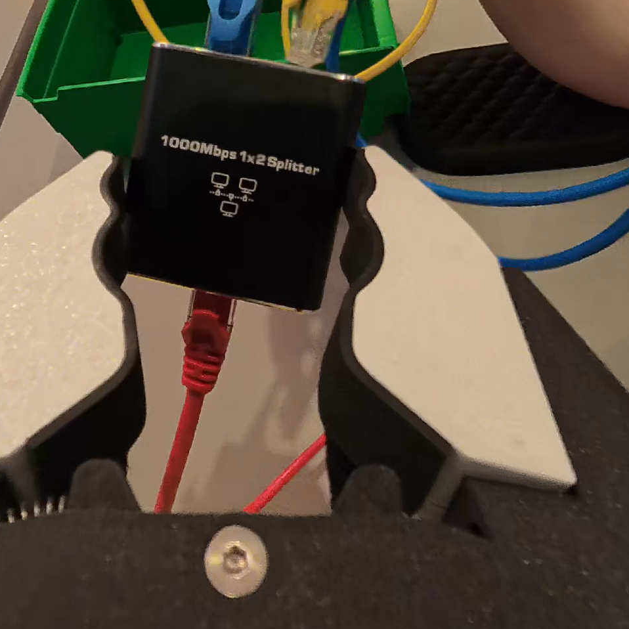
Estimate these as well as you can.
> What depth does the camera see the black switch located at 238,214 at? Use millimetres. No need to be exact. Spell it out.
one hundred twenty-three millimetres
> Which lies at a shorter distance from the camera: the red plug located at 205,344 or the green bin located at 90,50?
the red plug
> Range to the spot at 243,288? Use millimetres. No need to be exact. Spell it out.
one hundred thirty millimetres
